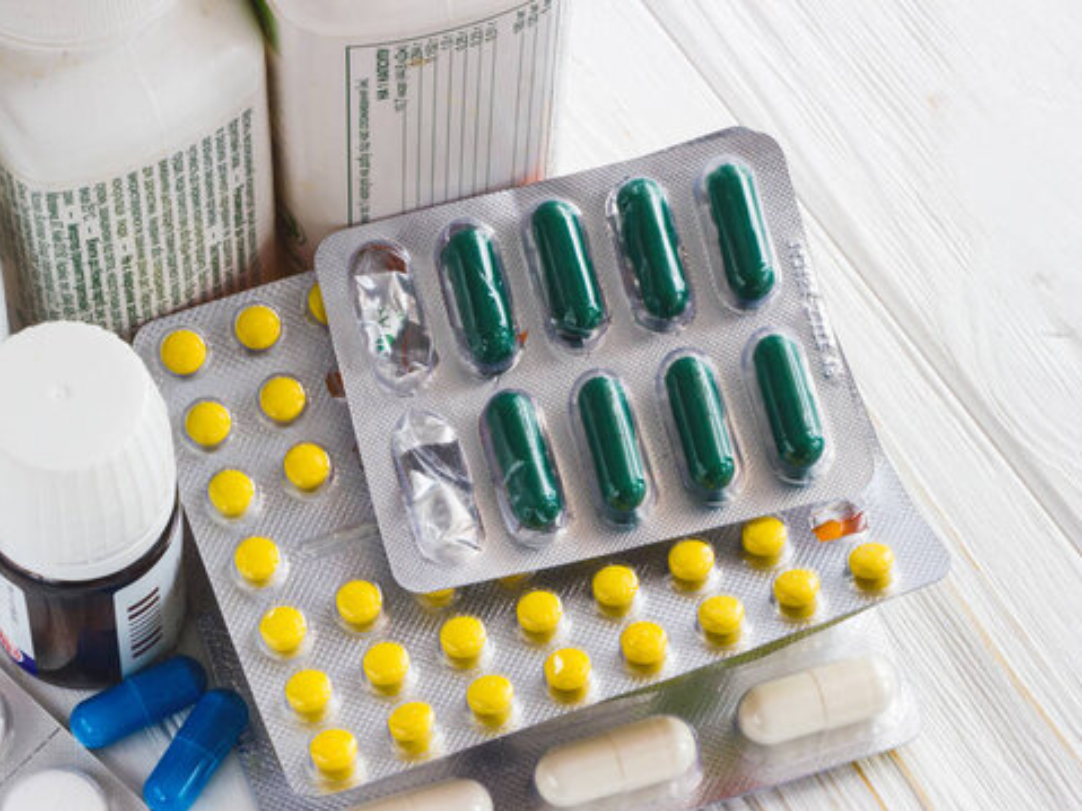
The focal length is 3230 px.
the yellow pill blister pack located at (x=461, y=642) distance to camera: 16.1in.
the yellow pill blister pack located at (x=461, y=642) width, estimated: 2.5in.
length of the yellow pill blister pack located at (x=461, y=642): 3.8in.
